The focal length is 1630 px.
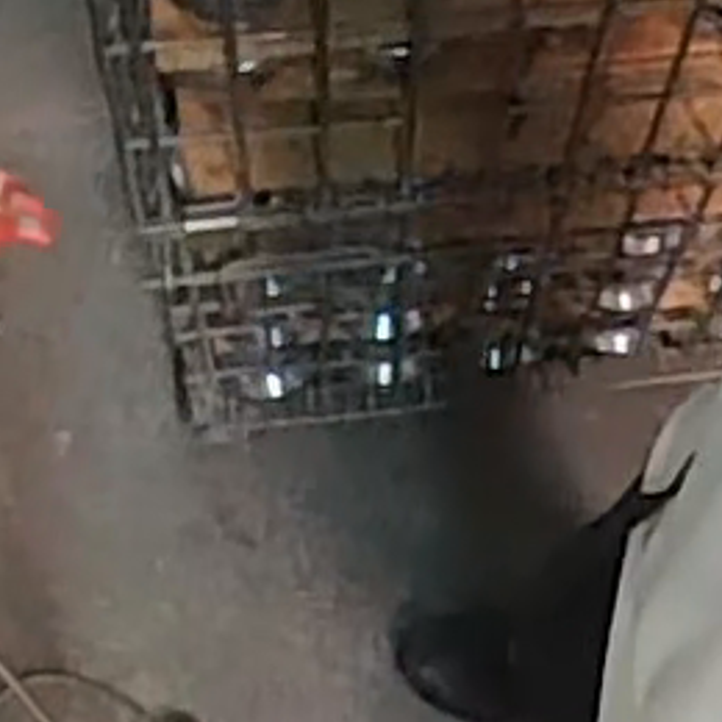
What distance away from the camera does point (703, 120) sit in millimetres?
998

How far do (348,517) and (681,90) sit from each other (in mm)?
602

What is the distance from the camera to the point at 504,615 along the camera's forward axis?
1372mm

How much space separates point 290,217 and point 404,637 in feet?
1.598

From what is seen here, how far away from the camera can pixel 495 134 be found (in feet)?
3.178

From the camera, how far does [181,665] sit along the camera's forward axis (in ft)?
4.574

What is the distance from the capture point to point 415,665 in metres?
1.370

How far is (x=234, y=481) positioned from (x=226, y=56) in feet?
2.098

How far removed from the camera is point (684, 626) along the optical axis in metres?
0.444

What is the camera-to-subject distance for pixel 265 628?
1.406 metres

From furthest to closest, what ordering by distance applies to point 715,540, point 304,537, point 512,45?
point 304,537
point 512,45
point 715,540

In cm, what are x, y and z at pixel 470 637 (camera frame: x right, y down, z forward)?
(9.1, 22.7, 137.0)

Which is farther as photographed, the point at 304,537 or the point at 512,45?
the point at 304,537

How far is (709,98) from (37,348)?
29.38 inches

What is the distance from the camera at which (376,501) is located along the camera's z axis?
144.3 cm

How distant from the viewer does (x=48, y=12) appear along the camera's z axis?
1555 millimetres

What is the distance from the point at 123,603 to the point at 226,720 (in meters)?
0.142

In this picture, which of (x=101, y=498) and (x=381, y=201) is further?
(x=101, y=498)

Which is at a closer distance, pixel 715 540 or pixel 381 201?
pixel 715 540

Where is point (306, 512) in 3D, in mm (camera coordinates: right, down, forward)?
(-47, 132, 1447)

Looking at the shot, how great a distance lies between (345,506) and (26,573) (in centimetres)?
28.0

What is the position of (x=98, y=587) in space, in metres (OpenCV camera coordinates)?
(-0.225, 0.193, 1.424)

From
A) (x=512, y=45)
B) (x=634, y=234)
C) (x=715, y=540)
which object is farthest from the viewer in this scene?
(x=634, y=234)
